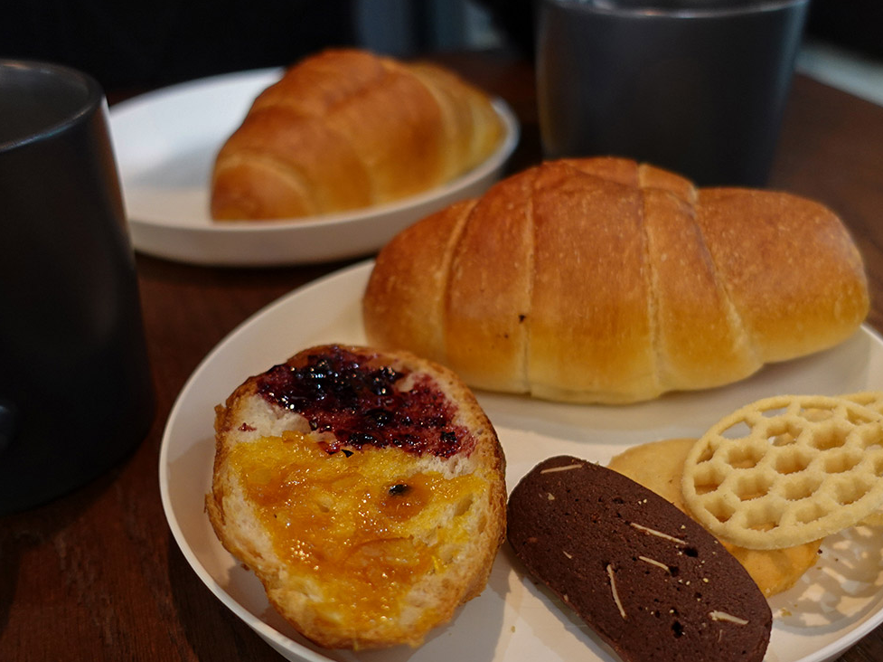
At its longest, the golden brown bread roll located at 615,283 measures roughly 15.0 cm.
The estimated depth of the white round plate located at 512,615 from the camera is 26.2 cm.
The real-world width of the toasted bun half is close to 7.1 cm.
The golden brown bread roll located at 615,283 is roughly 7.3 cm across.
